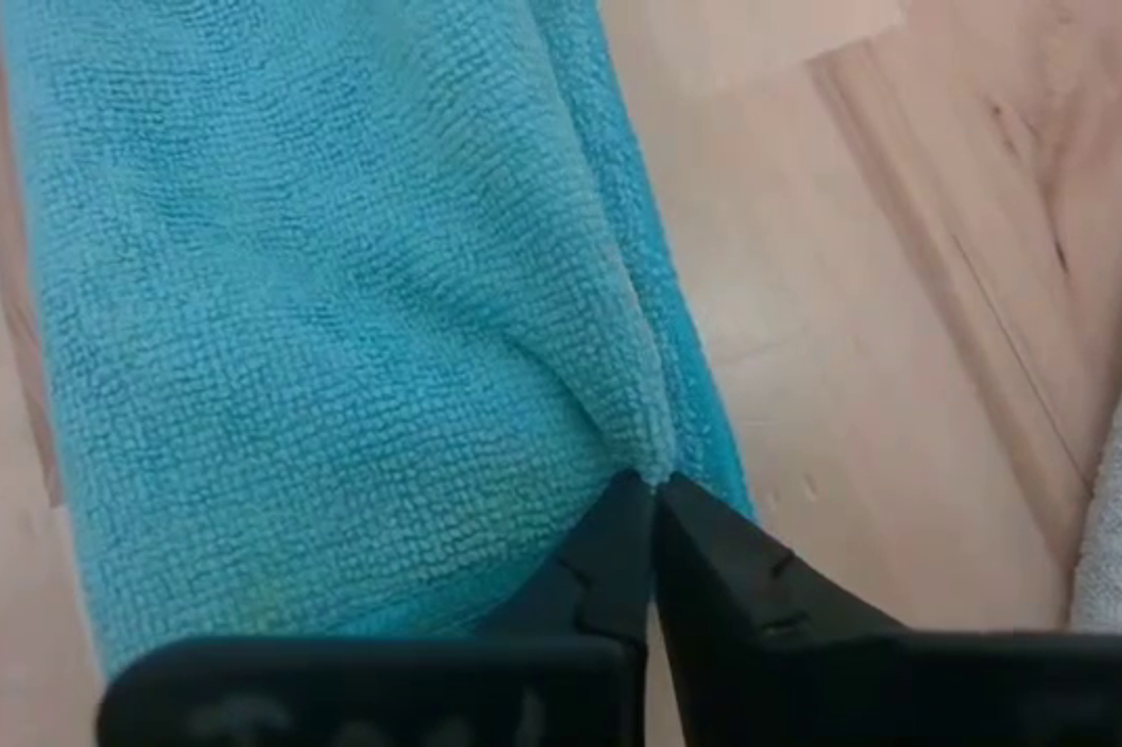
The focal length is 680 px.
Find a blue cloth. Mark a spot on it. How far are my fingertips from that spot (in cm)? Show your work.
Where the fingertips would meet: pixel (643, 496), depth ≈ 10.9 cm
Blue cloth: pixel (371, 344), depth ≈ 10.9 cm
Ahead = object depth − fingertip depth = 10.9 − 10.9 = 0.0 cm
Right of the fingertips ≈ -4.4 cm
Down from the fingertips ≈ -2.4 cm
Total distance = √(ahead² + right² + down²) = √(0.0² + (-4.4)² + (-2.4)²) = 5.0 cm
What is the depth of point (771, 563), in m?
0.07
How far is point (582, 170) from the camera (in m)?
0.11
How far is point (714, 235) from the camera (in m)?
0.12
